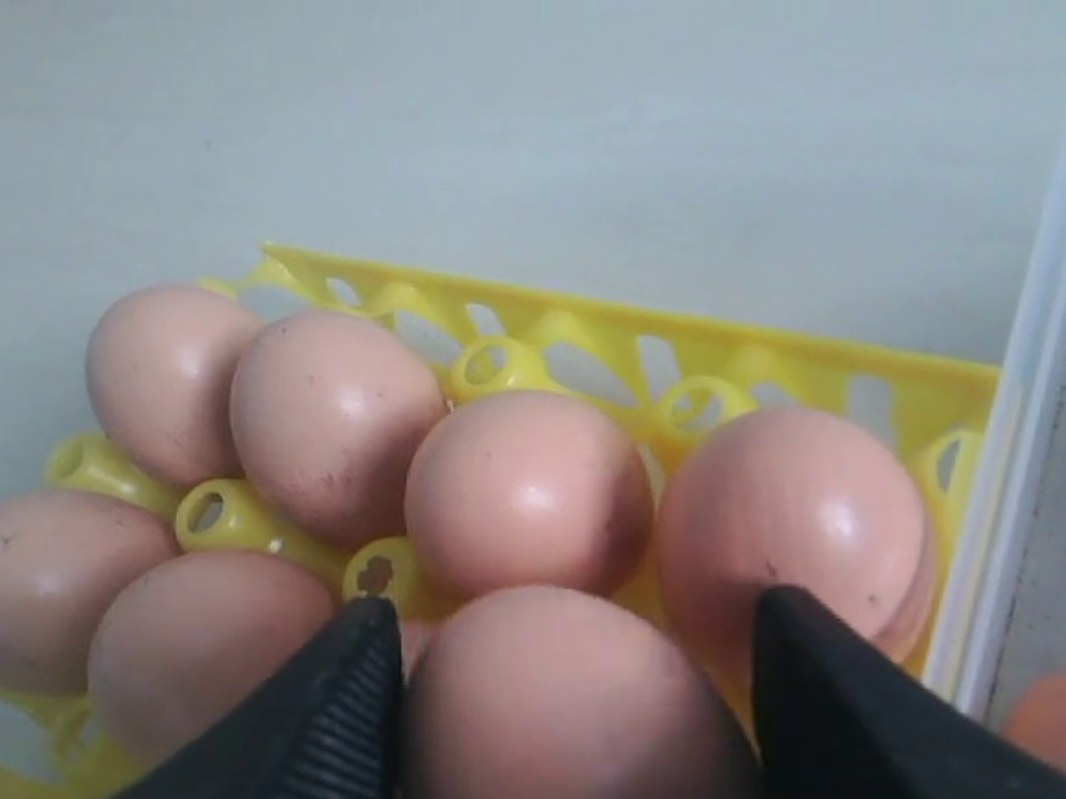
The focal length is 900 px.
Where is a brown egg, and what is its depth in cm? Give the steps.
Location: (168, 345)
Edges: (153, 475), (181, 285)
Span in pixels = √((181 − 153)² + (475 − 285)²) = 192 px
Actual span ≈ 4.3 cm
Depth = focal length × actual span ÷ span in pixels = 900 × 4.3 ÷ 192 = 20.2 cm
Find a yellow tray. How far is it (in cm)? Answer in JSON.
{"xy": [667, 359], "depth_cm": 20.9}
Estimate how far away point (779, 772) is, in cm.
10.8
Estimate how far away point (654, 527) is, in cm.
14.7
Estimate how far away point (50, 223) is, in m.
0.358
